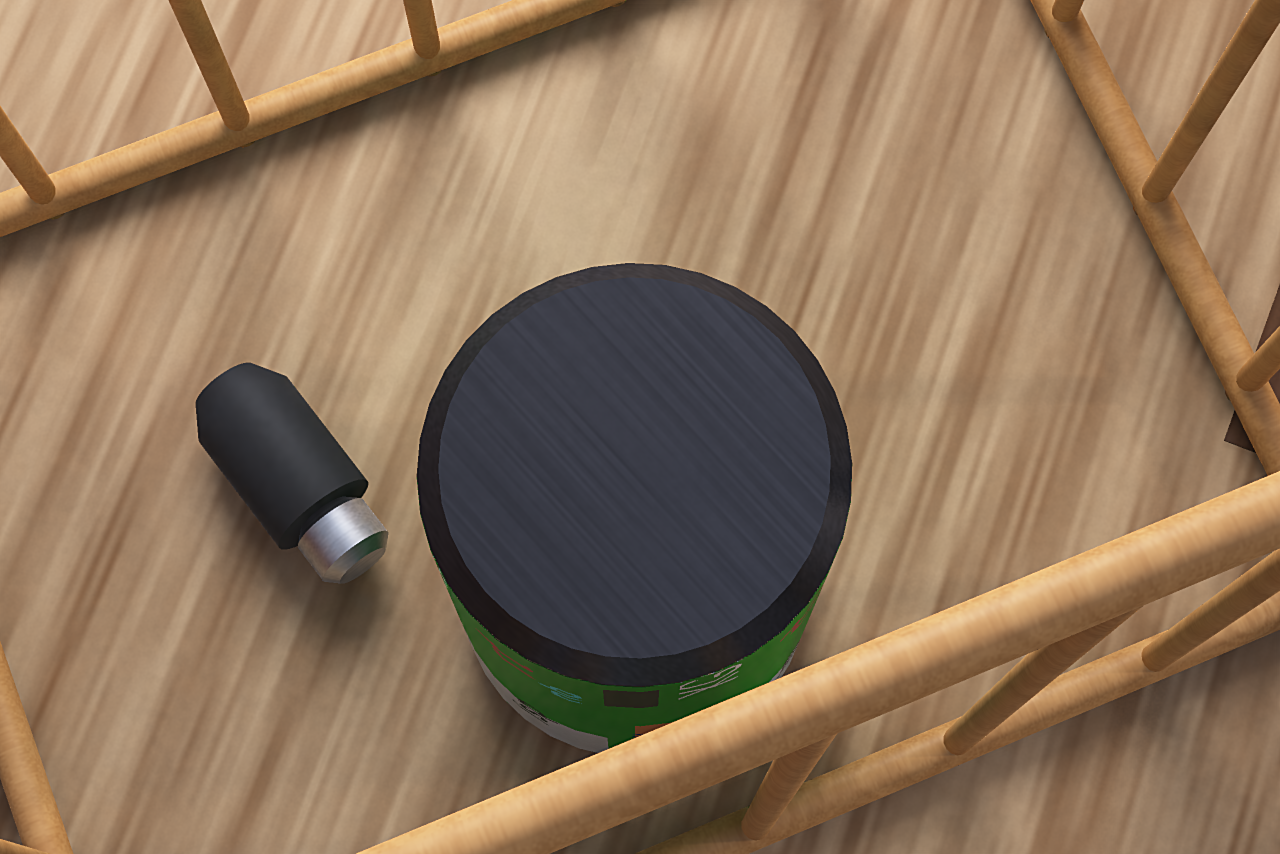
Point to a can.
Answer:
(633, 497)

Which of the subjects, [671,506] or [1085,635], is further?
[671,506]

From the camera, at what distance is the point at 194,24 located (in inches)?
17.66

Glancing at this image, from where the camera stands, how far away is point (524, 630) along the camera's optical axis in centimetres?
37.2

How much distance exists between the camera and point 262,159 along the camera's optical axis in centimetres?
51.0

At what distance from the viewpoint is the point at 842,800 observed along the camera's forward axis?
464 mm

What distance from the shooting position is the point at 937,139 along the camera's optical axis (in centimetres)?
51.2

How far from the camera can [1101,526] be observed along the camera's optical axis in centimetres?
48.9

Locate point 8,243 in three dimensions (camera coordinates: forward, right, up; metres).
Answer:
(0.505, -0.141, 0.041)

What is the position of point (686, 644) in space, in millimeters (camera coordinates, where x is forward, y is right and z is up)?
(371, 8, -36)

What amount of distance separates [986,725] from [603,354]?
10.6 cm

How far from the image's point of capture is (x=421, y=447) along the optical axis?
1.256ft

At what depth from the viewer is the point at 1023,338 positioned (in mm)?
500

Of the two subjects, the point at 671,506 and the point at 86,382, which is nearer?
the point at 671,506

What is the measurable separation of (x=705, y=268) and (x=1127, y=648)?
124 millimetres

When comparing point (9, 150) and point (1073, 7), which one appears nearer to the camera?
point (9, 150)

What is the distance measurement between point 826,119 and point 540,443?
163 millimetres

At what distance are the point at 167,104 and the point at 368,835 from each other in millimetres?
172
